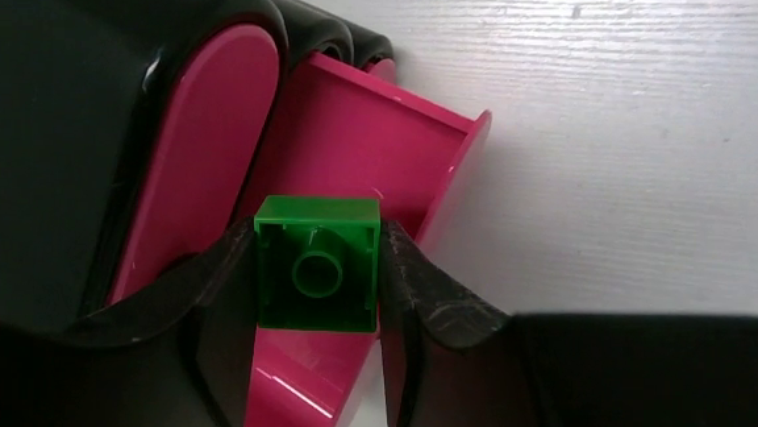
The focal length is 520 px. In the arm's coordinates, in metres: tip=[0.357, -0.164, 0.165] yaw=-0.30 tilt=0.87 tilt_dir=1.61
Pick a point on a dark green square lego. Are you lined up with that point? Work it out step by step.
Dark green square lego: pixel (317, 243)
Going straight down, the gripper lands at: (320, 230)
Gap right in the image ≈ 0.009 m
Gap up in the image ≈ 0.002 m
Image right, in the arm's axes = (cos(yaw), sin(yaw)) = (cos(-0.30), sin(-0.30)) = (0.955, -0.296)
Image up, in the arm's axes = (-sin(yaw), cos(yaw)) = (0.296, 0.955)
Move = gap right × image right + gap up × image up = 0.009 × (0.955, -0.296) + 0.002 × (0.296, 0.955) = (0.009, -0.001) m
Goal = tip + move = (0.357, -0.164) + (0.009, -0.001) = (0.366, -0.165) m
Distance to move = √(0.009² + (-0.001)²) = 0.009 m
Lined up (within 0.02 m)? 0.009 < 0.02, so yes
